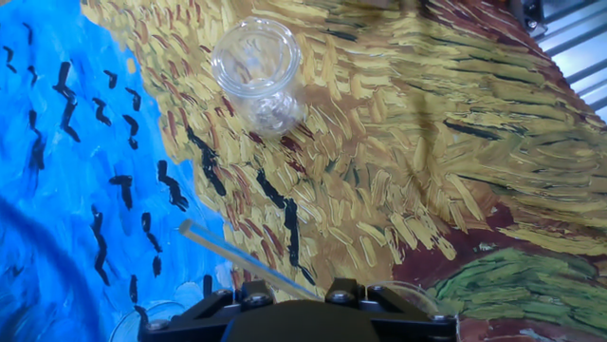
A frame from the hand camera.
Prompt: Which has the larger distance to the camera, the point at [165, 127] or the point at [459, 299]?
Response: The farther one is the point at [165, 127].

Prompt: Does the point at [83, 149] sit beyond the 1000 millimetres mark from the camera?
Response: no

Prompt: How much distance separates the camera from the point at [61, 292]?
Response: It's 455 millimetres away.

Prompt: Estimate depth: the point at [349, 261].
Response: Close to 442 millimetres.

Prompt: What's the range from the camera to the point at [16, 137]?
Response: The camera is 520 millimetres from the point at [16, 137].

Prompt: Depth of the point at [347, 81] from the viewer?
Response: Somewhere near 511 millimetres.

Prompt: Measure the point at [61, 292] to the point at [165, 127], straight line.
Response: Around 208 millimetres.

